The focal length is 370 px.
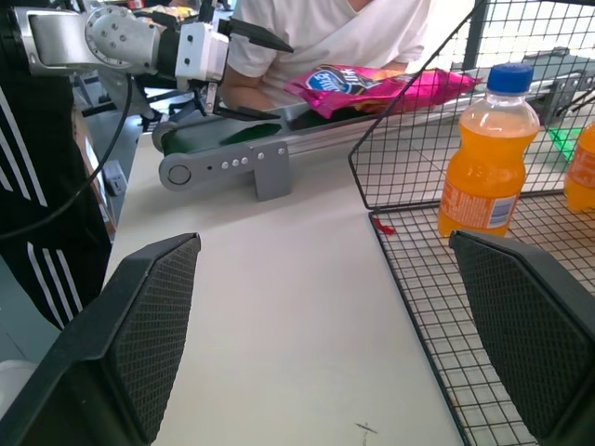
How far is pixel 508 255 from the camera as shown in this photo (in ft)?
0.251

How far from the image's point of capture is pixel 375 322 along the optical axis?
280 mm

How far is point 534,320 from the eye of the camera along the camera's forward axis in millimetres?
68

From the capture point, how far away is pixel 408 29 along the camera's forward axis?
83.4 cm

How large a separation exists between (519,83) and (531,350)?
0.248 meters

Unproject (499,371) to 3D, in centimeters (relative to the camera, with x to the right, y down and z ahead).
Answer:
(4.5, 3.3, 7.9)

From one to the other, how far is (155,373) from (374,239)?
30.9 cm

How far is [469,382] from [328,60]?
0.758m

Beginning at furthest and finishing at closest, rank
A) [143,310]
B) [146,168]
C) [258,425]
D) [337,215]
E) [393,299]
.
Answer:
[146,168] > [337,215] > [393,299] > [258,425] > [143,310]

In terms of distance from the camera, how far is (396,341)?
0.265 metres

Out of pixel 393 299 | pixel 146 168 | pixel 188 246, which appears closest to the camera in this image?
pixel 188 246

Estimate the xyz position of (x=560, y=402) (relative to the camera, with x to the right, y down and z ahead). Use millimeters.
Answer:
(46, 31, 62)

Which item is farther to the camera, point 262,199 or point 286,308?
point 262,199

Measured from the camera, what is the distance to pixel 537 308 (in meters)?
0.067

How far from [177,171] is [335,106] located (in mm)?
188

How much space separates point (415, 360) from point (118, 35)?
1.285 feet

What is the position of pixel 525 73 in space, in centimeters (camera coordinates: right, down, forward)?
(16.1, -10.3, 25.2)

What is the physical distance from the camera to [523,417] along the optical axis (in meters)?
0.071

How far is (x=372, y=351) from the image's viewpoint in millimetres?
260

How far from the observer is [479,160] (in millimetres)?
282

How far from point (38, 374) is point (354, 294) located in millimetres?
268

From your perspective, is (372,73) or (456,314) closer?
(456,314)

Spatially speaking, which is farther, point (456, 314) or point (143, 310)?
point (456, 314)
